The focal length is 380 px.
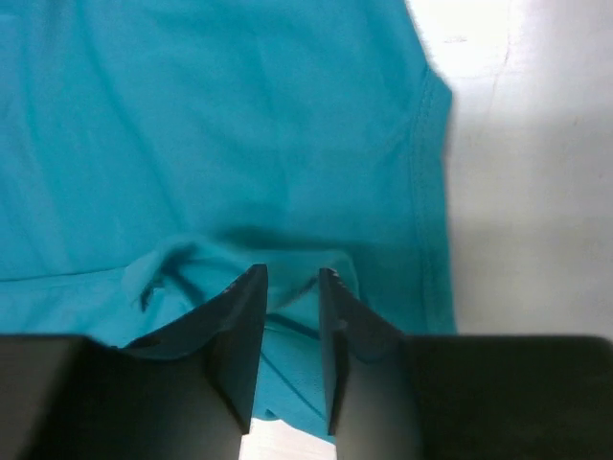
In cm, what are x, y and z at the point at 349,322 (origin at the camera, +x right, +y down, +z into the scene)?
(1.0, 2.1, 8.9)

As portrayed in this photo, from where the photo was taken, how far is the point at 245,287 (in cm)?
11.7

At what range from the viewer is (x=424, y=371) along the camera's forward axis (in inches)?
1.29

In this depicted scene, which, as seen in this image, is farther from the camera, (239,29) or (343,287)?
(239,29)

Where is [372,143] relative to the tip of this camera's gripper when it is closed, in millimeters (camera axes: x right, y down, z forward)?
(37, -60, 28)

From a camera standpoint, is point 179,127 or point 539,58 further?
point 179,127

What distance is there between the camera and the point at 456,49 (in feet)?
0.49

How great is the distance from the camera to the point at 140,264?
0.25 metres

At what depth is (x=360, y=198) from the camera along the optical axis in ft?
0.62

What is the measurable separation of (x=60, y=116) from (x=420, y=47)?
0.730ft

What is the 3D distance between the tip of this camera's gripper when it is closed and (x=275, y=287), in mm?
60

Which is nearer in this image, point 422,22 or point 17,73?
point 422,22

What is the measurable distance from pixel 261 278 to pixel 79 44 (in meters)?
0.19

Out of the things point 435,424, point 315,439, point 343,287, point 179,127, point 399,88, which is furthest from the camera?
point 315,439

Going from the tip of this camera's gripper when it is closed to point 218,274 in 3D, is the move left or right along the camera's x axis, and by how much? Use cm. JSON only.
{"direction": "left", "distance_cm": 4.9}

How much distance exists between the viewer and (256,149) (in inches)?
7.92

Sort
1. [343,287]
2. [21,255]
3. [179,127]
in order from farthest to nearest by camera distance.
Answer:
[21,255], [179,127], [343,287]

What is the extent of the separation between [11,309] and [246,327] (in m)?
0.35

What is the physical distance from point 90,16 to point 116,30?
18 millimetres

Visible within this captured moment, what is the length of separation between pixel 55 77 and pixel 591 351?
28.7cm

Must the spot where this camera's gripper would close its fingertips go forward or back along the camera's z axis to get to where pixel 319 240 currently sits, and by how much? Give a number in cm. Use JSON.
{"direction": "forward", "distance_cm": 5.5}

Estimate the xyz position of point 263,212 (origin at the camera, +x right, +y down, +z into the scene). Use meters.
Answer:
(-0.024, -0.013, 0.213)

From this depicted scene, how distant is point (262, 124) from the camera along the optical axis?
0.20 m

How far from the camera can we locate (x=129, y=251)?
10.26 inches

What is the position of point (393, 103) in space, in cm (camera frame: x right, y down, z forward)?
(3.9, -6.0, 16.8)

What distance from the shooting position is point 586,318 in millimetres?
168

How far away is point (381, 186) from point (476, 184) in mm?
43
